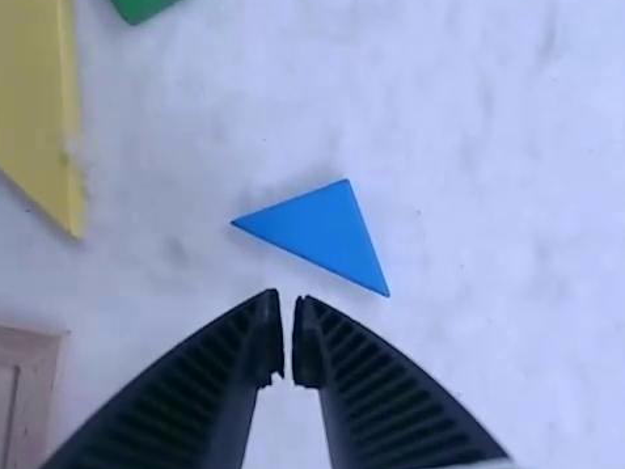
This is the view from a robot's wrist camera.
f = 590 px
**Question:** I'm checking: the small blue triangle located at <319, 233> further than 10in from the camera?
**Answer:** no

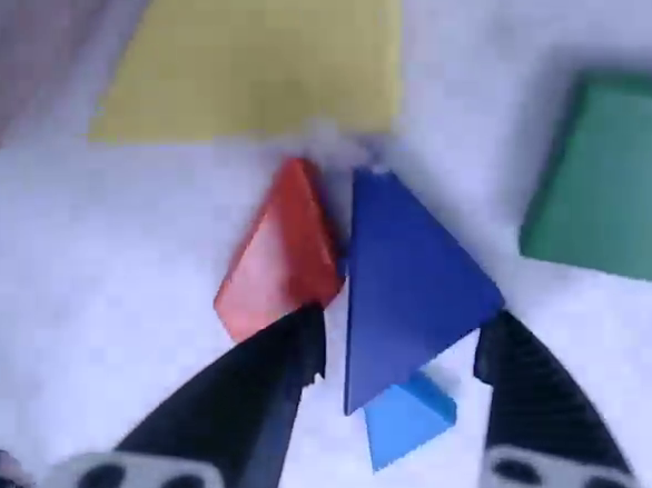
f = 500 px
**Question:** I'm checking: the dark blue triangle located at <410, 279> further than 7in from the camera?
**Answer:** no

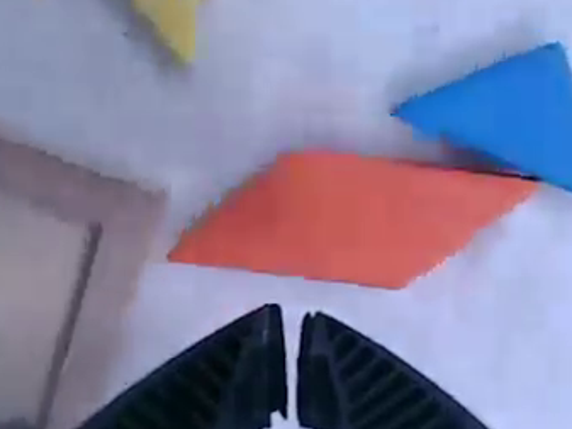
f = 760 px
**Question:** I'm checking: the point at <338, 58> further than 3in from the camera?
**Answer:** yes

